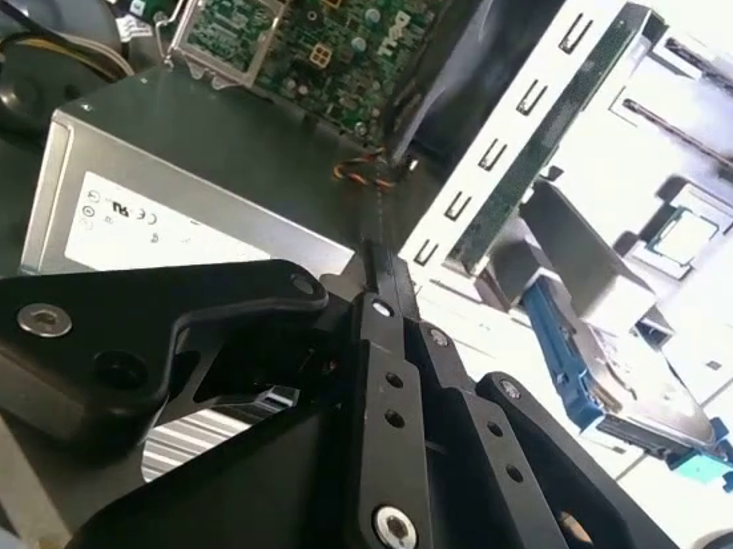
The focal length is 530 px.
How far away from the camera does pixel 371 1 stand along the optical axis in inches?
11.85

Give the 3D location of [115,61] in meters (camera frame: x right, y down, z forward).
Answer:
(-0.152, -0.129, 0.316)

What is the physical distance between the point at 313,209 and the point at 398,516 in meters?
0.183

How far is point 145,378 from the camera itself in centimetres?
7.0

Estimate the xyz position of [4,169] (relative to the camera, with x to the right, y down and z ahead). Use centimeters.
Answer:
(-21.3, -6.2, 30.5)

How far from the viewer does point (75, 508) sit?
6.0cm

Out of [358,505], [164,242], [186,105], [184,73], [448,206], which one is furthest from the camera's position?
[184,73]

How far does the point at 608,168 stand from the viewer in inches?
14.10

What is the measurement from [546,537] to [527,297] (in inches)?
12.09

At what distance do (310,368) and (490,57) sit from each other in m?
0.133

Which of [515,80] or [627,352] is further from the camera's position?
[627,352]

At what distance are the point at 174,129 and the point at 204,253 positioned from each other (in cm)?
5.7

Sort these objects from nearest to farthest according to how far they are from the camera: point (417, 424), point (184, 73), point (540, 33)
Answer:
point (417, 424) < point (540, 33) < point (184, 73)

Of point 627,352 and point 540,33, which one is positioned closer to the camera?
point 540,33

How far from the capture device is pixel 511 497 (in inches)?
2.92

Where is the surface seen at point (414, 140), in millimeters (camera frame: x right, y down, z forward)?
(18, -51, 203)

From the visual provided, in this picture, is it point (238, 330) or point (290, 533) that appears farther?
point (238, 330)

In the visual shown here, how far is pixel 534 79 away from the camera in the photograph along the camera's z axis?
6.81 inches

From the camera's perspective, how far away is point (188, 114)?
0.817 feet

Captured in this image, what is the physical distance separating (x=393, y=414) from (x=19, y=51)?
35.8 centimetres

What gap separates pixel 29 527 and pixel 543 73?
176 mm

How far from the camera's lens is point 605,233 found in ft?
1.261

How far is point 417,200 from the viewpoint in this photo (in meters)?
0.222
